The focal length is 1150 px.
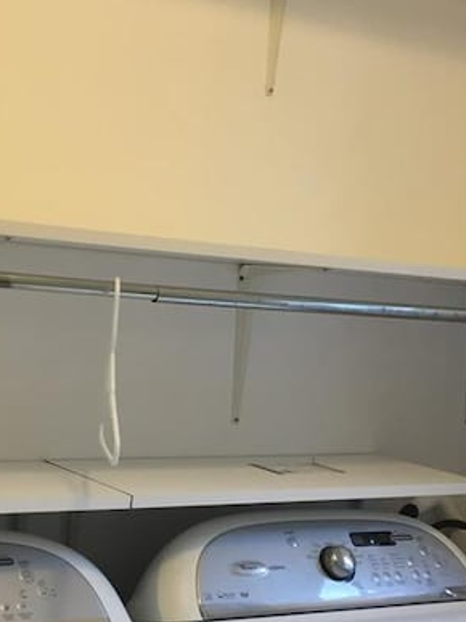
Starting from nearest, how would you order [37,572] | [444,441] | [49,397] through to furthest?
[37,572] → [49,397] → [444,441]

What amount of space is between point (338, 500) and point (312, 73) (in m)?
0.82

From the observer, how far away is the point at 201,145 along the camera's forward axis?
7.03ft

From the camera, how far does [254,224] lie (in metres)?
2.22

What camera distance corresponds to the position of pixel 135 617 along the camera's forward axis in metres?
1.82

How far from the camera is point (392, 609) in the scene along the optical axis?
6.46ft

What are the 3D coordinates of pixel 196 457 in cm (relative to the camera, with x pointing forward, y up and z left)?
(220, -28, 7)

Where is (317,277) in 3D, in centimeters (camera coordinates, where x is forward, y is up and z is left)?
(231, 7, -17)

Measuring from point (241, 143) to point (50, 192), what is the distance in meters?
0.41

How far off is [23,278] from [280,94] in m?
0.72

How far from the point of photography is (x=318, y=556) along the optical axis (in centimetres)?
198

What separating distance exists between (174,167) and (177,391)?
0.41 m

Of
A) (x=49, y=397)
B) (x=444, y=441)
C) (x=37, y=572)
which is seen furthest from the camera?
(x=444, y=441)

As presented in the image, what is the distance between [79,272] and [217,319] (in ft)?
1.02

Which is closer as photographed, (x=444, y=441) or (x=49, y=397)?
(x=49, y=397)

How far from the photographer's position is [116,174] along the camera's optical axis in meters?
2.04

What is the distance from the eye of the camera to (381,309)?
215 cm

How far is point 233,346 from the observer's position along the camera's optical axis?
7.30ft

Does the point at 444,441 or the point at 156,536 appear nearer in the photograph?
the point at 156,536

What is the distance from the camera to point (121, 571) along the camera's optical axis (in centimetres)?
213

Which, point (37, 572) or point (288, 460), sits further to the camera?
point (288, 460)

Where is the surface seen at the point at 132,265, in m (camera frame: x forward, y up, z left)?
(2.09, 0.08, 0.18)

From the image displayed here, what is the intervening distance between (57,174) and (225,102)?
37 cm
